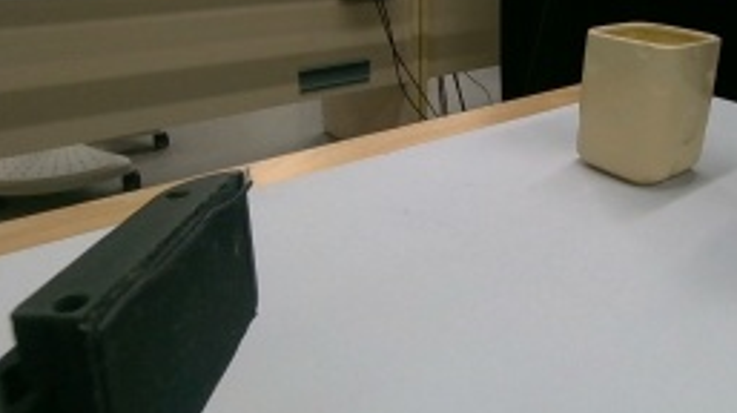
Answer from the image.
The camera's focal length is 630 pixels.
The cream square cup is roughly 4 inches across.
